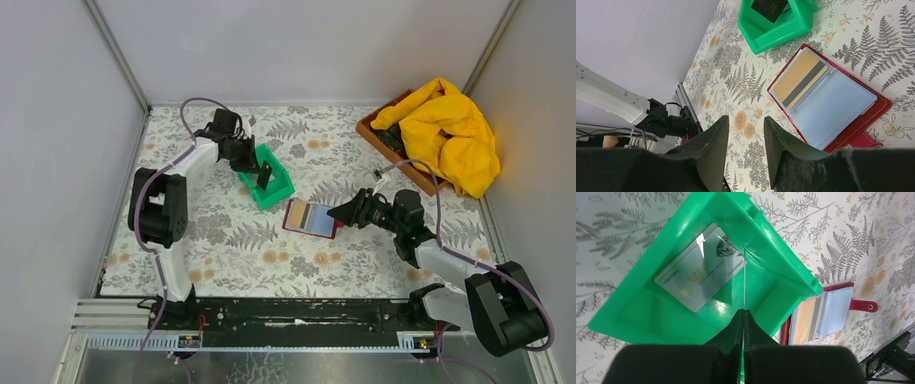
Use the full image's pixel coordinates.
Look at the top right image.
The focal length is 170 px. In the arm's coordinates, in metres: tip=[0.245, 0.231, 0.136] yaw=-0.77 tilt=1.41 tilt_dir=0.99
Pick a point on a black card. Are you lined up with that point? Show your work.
Black card: pixel (770, 8)
Where the gripper would land if it went straight down: (818, 138)
Offset right in the picture: about -0.031 m
Offset up in the picture: about 0.247 m
Picture right, in the arm's axes = (cos(yaw), sin(yaw)) = (cos(-0.77), sin(-0.77)) = (0.718, -0.696)
Picture up, in the arm's axes = (-sin(yaw), cos(yaw)) = (0.696, 0.718)
Move = offset right * picture right + offset up * picture up = -0.031 * (0.718, -0.696) + 0.247 * (0.696, 0.718) = (0.150, 0.199) m
Goal = tip + move = (0.245, 0.231) + (0.150, 0.199) = (0.395, 0.430) m
Distance to move = sqrt(0.150^2 + 0.199^2) = 0.249 m
Lined up (within 0.02 m)? 0.249 >= 0.02, so no
